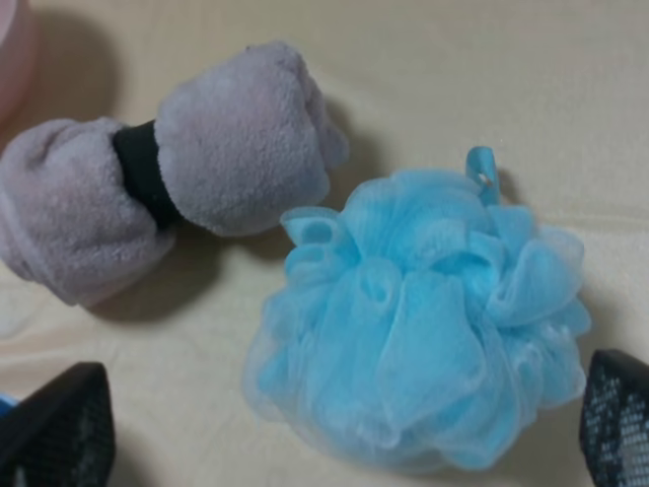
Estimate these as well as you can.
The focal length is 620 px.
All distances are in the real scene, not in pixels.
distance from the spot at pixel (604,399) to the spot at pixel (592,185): 284 mm
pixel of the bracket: no bracket in view
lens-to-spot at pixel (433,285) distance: 229 mm
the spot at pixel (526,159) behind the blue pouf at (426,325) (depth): 153 mm
